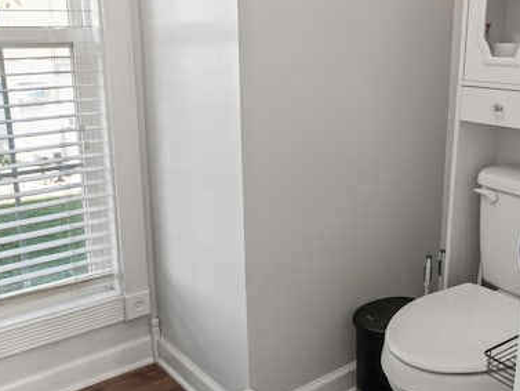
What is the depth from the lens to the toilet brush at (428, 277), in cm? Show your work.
Edge pixels: (428, 254), (427, 294)
Real size parallel to the image plane ≈ 14.2 cm
Apparent size = √((428 − 427)² + (294 − 254)²) = 40 px
Focal length ≈ 610 px
Depth = focal length × real size ÷ apparent size = 610 × 14.2 ÷ 40 = 216.6 cm
